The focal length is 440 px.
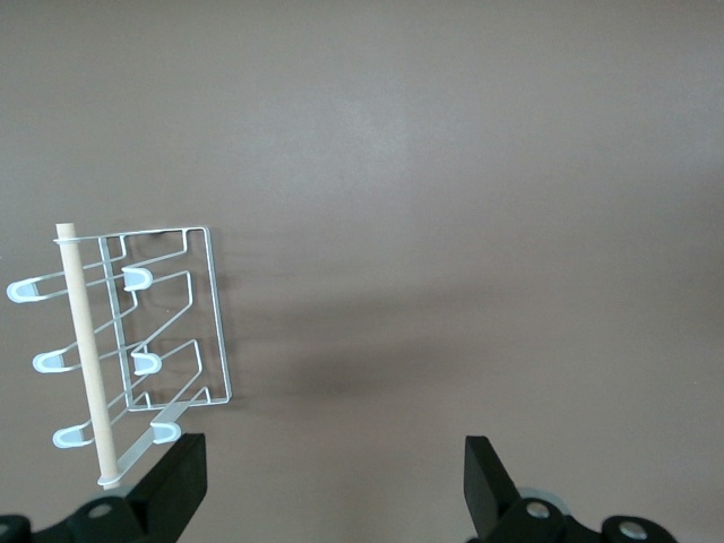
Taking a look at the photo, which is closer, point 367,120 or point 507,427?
point 367,120

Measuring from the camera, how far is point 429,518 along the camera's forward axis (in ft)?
1.974

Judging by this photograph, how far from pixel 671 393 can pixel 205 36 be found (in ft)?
2.415

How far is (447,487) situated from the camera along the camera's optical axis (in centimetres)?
59.5

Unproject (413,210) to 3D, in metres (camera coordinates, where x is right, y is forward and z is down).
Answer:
(0.058, 0.536, -0.080)

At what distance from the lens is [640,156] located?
529 millimetres

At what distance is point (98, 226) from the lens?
1.751 feet

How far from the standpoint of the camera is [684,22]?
50.6cm

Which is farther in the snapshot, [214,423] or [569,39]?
[214,423]

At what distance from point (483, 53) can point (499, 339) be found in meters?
0.347

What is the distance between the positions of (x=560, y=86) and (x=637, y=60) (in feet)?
0.309

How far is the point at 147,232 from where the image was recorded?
21.03 inches

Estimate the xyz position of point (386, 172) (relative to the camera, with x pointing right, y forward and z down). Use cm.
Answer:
(2.5, 52.8, -12.5)

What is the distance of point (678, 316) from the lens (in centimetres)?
56.1

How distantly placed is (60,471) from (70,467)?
0.58 inches

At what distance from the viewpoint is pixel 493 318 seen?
55.8 cm

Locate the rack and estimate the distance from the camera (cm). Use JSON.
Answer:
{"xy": [170, 321], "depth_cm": 54.5}
